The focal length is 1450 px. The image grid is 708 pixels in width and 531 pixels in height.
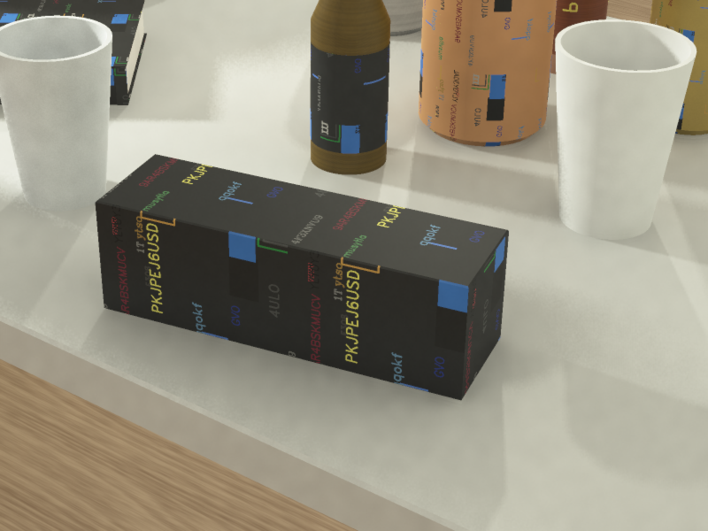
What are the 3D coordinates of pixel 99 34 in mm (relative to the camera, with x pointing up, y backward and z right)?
(137, -860, -151)

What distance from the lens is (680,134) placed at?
975 mm

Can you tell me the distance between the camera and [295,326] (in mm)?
730

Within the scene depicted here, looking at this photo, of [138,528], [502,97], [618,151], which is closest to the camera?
[618,151]

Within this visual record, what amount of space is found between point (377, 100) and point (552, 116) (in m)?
0.157

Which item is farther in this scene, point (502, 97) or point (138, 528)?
point (138, 528)

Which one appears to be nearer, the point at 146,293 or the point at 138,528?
the point at 146,293

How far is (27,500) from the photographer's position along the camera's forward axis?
193.8cm

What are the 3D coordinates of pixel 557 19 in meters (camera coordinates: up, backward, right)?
(0.176, -1.040, 0.146)

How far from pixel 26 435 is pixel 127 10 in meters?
1.110

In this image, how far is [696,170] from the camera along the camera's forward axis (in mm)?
930

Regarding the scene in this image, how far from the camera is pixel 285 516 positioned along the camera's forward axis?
6.295 ft

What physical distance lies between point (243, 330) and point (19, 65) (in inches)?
8.17

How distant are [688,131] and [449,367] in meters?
0.348

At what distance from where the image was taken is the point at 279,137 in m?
0.962

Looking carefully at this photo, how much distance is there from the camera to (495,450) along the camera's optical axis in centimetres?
67.7

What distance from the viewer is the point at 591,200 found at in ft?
2.751
